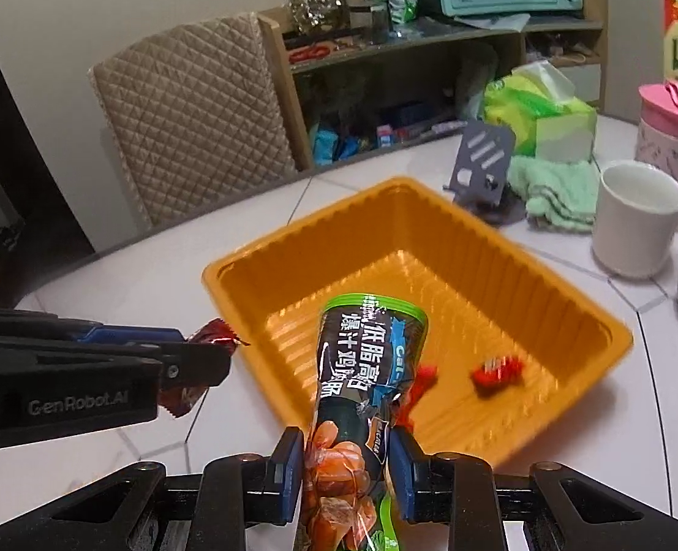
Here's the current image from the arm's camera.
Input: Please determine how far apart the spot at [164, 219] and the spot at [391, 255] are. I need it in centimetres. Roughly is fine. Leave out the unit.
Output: 89
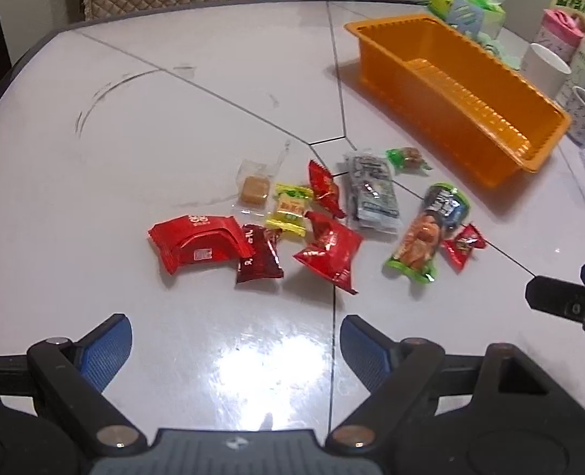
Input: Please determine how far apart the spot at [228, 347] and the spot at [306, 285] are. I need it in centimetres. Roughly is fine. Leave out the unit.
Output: 8
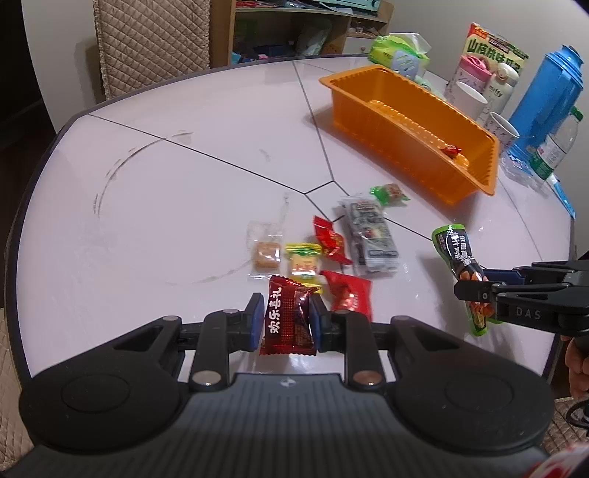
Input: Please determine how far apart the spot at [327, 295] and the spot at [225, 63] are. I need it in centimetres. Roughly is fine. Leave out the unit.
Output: 97
